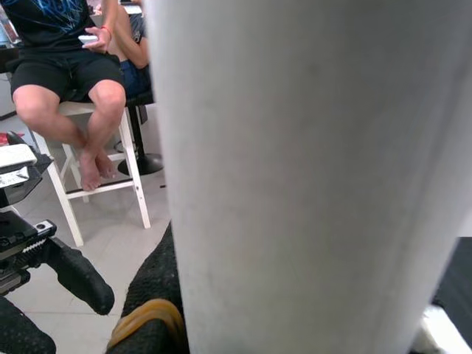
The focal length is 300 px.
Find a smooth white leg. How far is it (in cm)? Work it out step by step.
Location: (128, 147)
Edge pixels: (122, 117), (145, 228)
Size in pixels = sqrt((145 - 122)^2 + (228 - 117)^2) = 113 px
Physical size ≈ 45.5 cm
Distance = focal length * physical size / size in pixels = 300 * 45.5 / 113 = 120.8 cm
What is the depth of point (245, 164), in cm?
5.1
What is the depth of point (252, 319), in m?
0.06
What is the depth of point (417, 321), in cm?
6.5
